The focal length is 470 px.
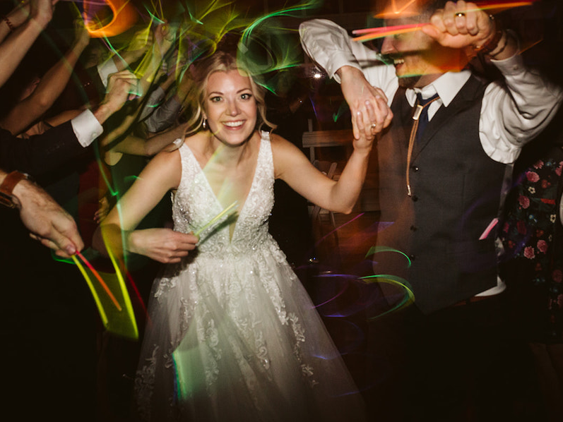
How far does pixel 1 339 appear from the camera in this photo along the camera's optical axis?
2.57 metres

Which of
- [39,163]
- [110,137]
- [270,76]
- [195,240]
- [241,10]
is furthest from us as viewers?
[241,10]

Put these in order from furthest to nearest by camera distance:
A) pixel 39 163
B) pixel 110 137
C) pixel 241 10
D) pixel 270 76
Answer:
pixel 241 10 → pixel 270 76 → pixel 110 137 → pixel 39 163

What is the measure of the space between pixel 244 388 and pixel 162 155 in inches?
50.7

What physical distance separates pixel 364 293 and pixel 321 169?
4.61 ft

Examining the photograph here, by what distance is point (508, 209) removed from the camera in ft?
8.62

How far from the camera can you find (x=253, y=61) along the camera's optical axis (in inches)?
112

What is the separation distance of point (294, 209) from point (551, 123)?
2173 millimetres

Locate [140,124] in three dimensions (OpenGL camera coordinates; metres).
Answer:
(-1.03, 0.64, -3.49)

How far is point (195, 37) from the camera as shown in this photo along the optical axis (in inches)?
138

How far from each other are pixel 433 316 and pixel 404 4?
155 centimetres

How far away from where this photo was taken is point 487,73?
2.19m

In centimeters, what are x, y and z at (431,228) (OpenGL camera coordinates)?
(72, -8, -218)

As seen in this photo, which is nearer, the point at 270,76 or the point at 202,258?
the point at 202,258

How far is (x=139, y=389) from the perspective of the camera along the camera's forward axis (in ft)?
7.92

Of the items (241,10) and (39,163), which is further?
(241,10)

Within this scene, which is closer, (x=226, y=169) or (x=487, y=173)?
(x=487, y=173)

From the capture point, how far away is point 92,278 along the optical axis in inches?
125

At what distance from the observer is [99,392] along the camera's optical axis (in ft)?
11.9

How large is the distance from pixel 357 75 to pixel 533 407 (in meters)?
2.65

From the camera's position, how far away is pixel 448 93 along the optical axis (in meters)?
2.15

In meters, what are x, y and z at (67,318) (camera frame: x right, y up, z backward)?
(-1.23, -0.62, -2.80)

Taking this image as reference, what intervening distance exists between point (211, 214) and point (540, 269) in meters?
1.99
